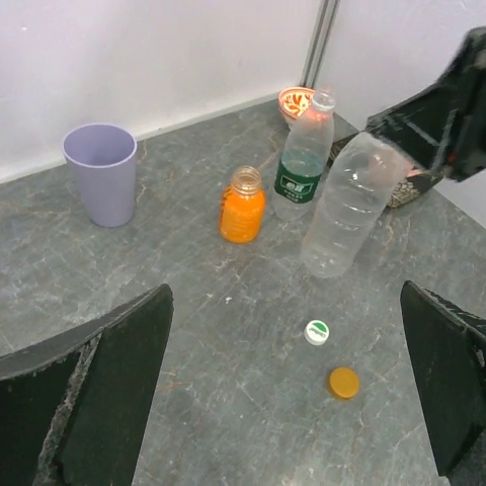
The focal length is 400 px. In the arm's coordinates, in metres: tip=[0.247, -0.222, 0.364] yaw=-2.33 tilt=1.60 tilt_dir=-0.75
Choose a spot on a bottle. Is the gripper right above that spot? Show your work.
Bottle: at (309, 142)
Where the gripper would land: (220, 483)
Error right in the image: about 0.064 m
Error up in the image: about 0.378 m
Image right, in the arm's axes = (cos(yaw), sin(yaw)) = (cos(-2.33), sin(-2.33)) = (-0.688, -0.725)
Image up, in the arm's axes = (-sin(yaw), cos(yaw)) = (0.725, -0.688)
Move = error right * image right + error up * image up = 0.064 * (-0.688, -0.725) + 0.378 * (0.725, -0.688) = (0.230, -0.306) m
Goal = tip + move = (0.247, -0.222) + (0.230, -0.306) = (0.477, -0.528) m
Distance to move = sqrt(0.230^2 + (-0.306)^2) = 0.383 m
Lined up (within 0.02 m)? 0.383 >= 0.02, so no
